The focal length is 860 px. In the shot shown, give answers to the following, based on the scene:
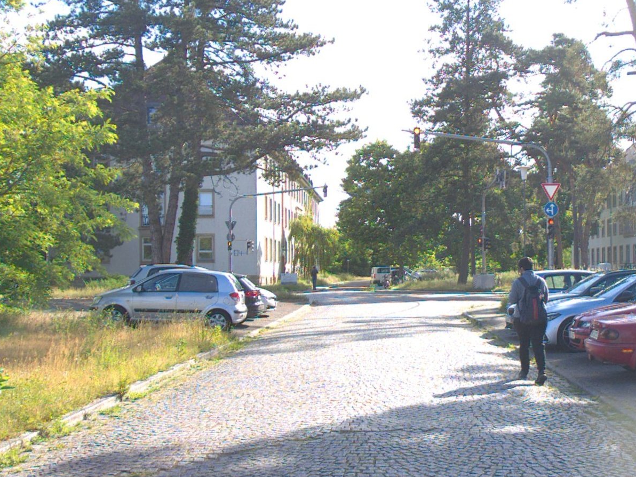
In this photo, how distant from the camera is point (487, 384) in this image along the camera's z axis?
11.3 m

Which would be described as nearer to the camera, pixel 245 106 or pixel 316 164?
pixel 316 164

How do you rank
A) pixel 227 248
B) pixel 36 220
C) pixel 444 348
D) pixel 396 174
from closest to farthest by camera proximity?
pixel 444 348
pixel 36 220
pixel 227 248
pixel 396 174

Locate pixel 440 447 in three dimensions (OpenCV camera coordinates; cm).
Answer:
(103, 169, 719)

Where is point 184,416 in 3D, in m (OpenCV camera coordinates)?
(-1.43, 1.84, 9.44)

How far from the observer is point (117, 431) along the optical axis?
8709 mm

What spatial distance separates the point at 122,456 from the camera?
24.6ft

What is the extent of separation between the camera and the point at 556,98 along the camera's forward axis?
58.0 meters

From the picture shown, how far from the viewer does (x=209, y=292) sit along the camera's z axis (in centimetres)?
2134

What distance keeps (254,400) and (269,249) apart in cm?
6741

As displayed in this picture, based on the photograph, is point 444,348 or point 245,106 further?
point 245,106

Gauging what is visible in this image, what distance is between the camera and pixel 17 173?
67.3ft

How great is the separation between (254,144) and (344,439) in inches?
1308

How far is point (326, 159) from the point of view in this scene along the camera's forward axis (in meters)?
41.2

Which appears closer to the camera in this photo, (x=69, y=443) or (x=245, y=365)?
(x=69, y=443)

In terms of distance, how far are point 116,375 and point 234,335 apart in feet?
27.4

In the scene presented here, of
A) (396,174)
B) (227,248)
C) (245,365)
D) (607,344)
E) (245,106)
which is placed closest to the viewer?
(607,344)

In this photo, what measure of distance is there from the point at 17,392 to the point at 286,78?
36.4 m

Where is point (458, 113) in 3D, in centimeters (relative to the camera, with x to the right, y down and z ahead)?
(1014, -858, 6168)

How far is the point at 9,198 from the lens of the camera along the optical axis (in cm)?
2270

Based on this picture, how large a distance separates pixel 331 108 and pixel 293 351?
2865 centimetres

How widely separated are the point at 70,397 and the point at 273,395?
2.33 m

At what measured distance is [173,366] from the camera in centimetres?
1407
